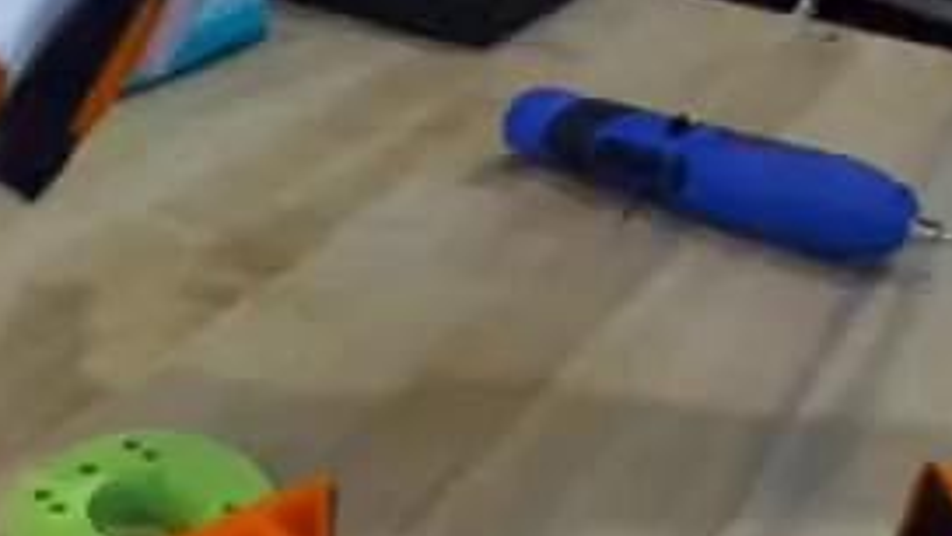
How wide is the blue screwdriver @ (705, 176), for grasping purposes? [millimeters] 45 millimeters
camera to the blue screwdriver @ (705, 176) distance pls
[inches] 23.7 inches
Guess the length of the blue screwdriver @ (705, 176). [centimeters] 20.9 centimeters
